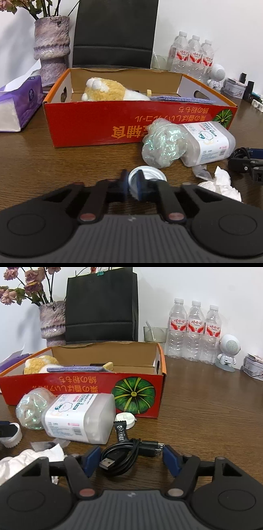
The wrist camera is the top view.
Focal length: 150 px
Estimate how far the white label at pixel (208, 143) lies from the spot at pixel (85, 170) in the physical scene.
16.0 cm
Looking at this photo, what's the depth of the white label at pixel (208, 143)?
17.7 cm
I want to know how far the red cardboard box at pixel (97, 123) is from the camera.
19.0 cm
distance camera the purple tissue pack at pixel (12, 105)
18.8 cm
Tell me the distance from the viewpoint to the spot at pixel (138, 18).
37.4 cm
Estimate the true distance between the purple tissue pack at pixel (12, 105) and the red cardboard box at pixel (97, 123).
15.5 cm
